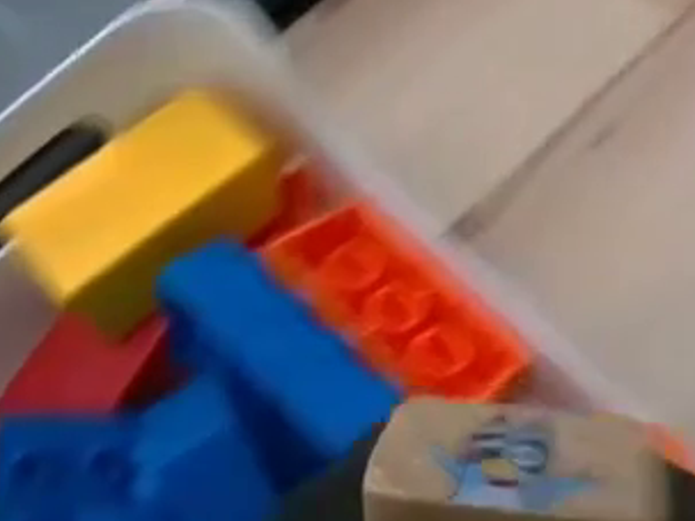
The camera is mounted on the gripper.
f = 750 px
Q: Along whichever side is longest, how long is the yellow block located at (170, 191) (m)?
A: 0.063 metres or so.
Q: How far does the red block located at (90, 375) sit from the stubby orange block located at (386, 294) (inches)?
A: Straight line: 3.2 inches.
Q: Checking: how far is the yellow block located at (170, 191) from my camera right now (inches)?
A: I'd estimate 7.0 inches.
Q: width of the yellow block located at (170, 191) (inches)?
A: Approximately 1.3 inches.
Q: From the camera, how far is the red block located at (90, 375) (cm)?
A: 19.3 centimetres from the camera.
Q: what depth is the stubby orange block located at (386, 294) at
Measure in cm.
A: 18.1 centimetres or so.
